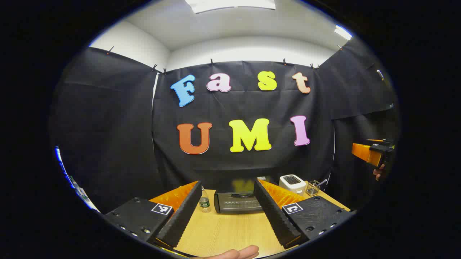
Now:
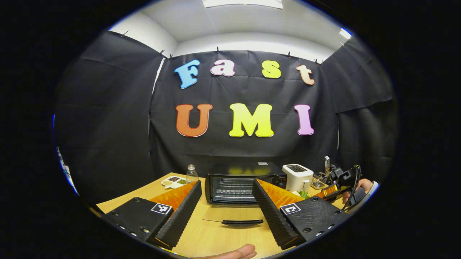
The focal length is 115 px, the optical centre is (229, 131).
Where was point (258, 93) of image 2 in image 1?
[255, 107]
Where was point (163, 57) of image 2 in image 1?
[157, 72]
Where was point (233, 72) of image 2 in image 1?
[229, 87]
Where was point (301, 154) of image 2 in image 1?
[298, 164]
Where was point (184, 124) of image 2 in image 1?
[187, 143]
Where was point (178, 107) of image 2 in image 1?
[179, 126]
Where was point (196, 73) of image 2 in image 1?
[192, 90]
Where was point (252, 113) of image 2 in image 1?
[250, 129]
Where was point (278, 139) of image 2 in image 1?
[276, 151]
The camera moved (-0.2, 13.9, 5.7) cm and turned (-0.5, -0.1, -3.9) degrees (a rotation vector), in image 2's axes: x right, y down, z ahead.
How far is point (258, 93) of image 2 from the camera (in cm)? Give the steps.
Match in image 1: (255, 107)
Lens distortion: too large to triangulate
Depth ≈ 88.9 cm
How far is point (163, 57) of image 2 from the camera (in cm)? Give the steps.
Match in image 1: (157, 72)
Lens distortion: too large to triangulate
Depth ≈ 86.0 cm
